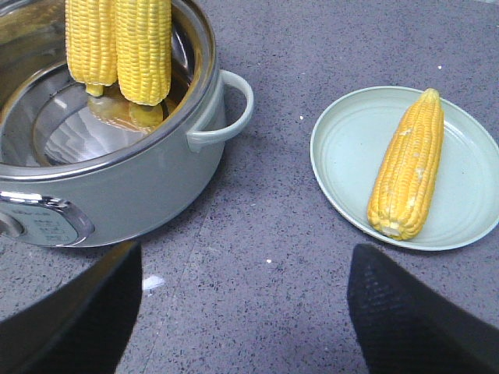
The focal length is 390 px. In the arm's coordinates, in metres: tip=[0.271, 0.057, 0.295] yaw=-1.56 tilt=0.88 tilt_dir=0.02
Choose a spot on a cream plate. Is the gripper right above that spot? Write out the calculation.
Cream plate: at (354, 130)
Where the gripper would land: (246, 348)
Gap right in the image ≈ 0.119 m
Gap up in the image ≈ 0.224 m
Image right, in the arm's axes = (cos(yaw), sin(yaw)) = (cos(-1.56), sin(-1.56)) = (0.011, -1.000)
Image up, in the arm's axes = (-sin(yaw), cos(yaw)) = (1.000, 0.011)
Move = gap right × image right + gap up × image up = 0.119 × (0.011, -1.000) + 0.224 × (1.000, 0.011) = (0.225, -0.117) m
Goal = tip + move = (0.271, 0.057) + (0.225, -0.117) = (0.496, -0.060) m
Length of the move = √(0.225² + (-0.117)²) = 0.254 m
Lined up (within 0.02 m)? 0.254 ≥ 0.02, so no
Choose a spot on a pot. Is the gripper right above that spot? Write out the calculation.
Pot: at (86, 182)
Where the gripper would land: (246, 348)
Gap right in the image ≈ -0.109 m
Gap up in the image ≈ 0.090 m
Image right, in the arm's axes = (cos(yaw), sin(yaw)) = (cos(-1.56), sin(-1.56)) = (0.011, -1.000)
Image up, in the arm's axes = (-sin(yaw), cos(yaw)) = (1.000, 0.011)
Move = gap right × image right + gap up × image up = -0.109 × (0.011, -1.000) + 0.090 × (1.000, 0.011) = (0.089, 0.110) m
Goal = tip + move = (0.271, 0.057) + (0.089, 0.110) = (0.360, 0.167) m
Length of the move = √(0.089² + 0.110²) = 0.141 m
Lined up (within 0.02 m)? 0.141 ≥ 0.02, so no
